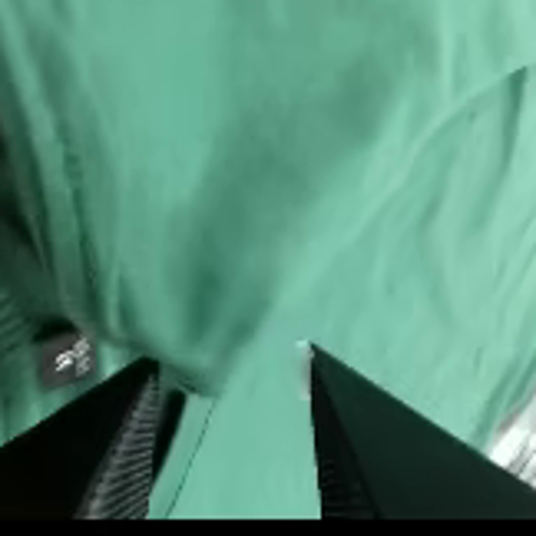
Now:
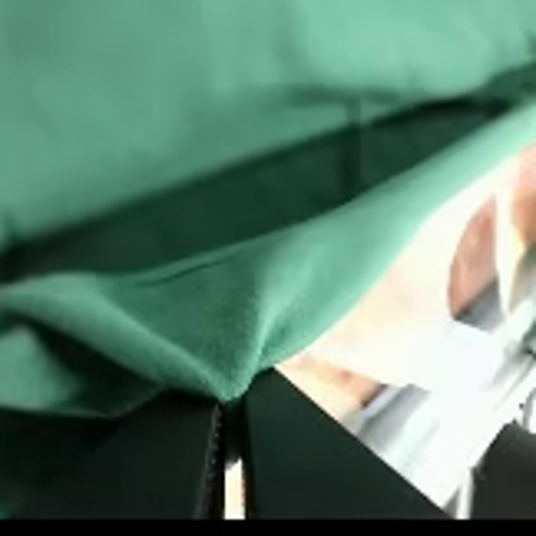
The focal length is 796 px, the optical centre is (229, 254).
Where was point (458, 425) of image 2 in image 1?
out of view
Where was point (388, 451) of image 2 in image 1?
out of view
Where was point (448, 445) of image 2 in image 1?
out of view
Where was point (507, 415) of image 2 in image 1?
out of view
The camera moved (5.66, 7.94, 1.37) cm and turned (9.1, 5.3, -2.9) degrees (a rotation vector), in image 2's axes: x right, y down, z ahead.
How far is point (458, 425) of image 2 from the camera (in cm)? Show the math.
Match in image 1: out of view, so can't triangulate
Depth by eye ≈ 73.3 cm
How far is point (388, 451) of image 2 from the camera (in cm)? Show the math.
Match in image 1: out of view, so can't triangulate
Depth by eye ≈ 61.5 cm
